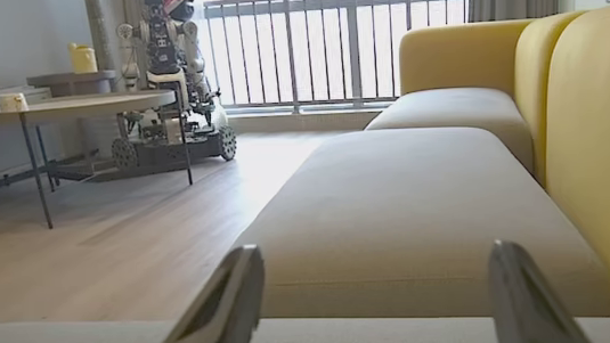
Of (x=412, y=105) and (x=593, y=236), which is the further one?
(x=412, y=105)

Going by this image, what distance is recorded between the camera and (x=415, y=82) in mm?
3031

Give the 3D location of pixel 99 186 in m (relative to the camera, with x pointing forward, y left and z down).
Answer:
(3.013, 1.040, 0.082)

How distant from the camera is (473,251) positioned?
74.2 centimetres

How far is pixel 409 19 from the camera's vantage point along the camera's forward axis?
400.6cm

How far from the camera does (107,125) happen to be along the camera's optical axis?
3.639 metres

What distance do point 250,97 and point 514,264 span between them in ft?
14.683

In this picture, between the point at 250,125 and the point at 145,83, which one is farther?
the point at 250,125

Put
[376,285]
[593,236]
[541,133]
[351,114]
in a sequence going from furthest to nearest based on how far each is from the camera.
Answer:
[351,114] → [541,133] → [593,236] → [376,285]

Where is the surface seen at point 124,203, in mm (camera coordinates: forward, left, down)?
(2630, 801, 149)

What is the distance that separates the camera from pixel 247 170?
3.106 metres

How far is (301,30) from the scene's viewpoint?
4273 mm

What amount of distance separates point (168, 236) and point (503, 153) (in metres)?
1.273

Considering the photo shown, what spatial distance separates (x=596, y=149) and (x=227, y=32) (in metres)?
3.842

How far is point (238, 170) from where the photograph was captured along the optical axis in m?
3.126

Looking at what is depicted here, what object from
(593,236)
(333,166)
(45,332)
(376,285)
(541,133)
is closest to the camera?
(45,332)

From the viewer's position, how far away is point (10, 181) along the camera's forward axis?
3266 mm

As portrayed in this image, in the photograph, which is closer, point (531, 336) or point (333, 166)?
point (531, 336)

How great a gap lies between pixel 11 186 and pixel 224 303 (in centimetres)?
347.6

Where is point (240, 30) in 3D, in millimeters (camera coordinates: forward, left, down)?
(4412, 475, -1058)

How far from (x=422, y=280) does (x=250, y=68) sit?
12.756ft

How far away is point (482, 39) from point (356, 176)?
197.6 centimetres

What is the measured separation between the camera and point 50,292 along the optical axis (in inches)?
66.55
